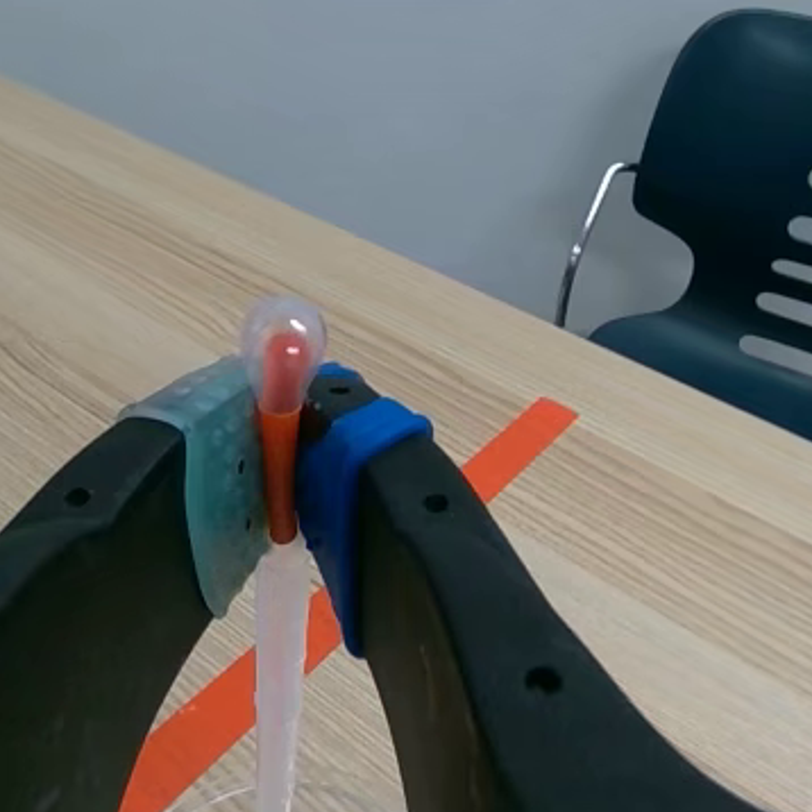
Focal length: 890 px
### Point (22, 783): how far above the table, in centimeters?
17.4

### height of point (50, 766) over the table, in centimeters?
17.1

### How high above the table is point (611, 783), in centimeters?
19.2

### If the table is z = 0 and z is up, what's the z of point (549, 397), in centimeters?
0.0

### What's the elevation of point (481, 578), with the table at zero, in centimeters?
18.6

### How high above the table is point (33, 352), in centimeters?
0.0

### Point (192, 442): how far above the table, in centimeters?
18.1

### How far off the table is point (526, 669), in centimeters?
18.8

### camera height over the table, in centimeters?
24.1

